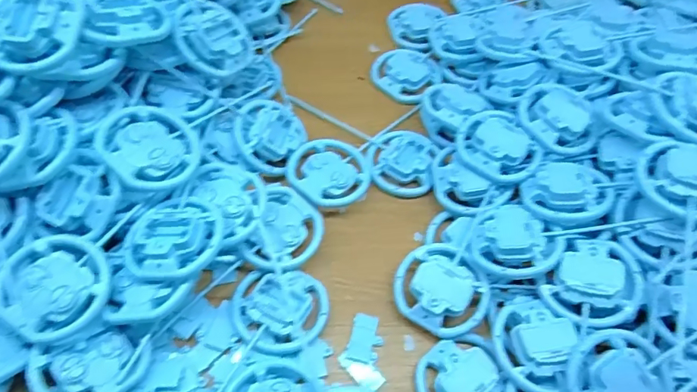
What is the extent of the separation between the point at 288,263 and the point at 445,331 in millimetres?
192

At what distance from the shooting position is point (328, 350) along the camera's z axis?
53.6 cm

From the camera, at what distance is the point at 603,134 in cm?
63.3

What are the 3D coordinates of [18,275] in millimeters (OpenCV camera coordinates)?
(-331, 79, 493)

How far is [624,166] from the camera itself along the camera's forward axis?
58.9 cm

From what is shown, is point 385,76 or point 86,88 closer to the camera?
point 86,88

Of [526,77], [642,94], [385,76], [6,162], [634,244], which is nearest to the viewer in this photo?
[6,162]

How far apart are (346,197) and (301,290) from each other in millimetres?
139

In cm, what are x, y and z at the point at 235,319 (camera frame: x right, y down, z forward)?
(-12.3, 13.5, 53.6)

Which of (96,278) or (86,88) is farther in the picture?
(86,88)

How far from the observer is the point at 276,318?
0.534 meters

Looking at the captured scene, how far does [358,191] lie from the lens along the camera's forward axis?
25.08 inches

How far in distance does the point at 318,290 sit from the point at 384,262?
9.4cm

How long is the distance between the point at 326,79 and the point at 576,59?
0.865 metres

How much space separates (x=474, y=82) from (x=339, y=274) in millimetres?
376

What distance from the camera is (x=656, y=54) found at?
64.5 cm

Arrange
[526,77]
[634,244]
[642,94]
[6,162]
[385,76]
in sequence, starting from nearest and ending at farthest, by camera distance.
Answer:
1. [6,162]
2. [634,244]
3. [642,94]
4. [526,77]
5. [385,76]

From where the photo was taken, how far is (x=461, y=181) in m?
0.624

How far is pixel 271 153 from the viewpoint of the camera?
0.643 meters

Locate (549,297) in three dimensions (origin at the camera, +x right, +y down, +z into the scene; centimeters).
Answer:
(22.0, 11.1, 53.8)

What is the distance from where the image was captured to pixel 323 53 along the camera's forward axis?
54.95 inches

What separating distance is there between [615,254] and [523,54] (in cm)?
29.8

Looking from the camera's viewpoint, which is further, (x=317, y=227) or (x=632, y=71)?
(x=632, y=71)
